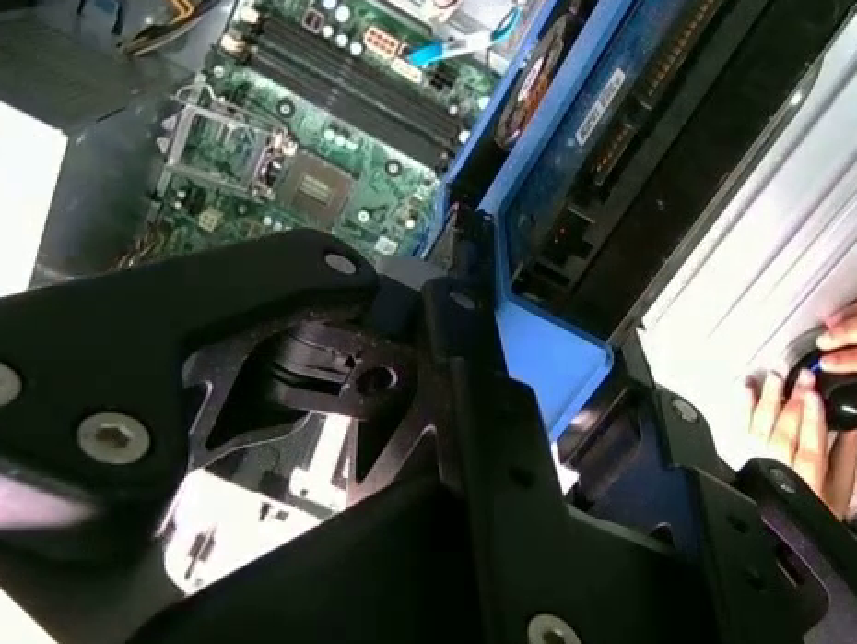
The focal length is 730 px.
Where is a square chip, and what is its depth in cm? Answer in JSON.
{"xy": [316, 189], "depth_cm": 47.3}
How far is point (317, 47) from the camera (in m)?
0.426
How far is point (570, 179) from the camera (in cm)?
13.2
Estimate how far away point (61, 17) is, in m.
0.425
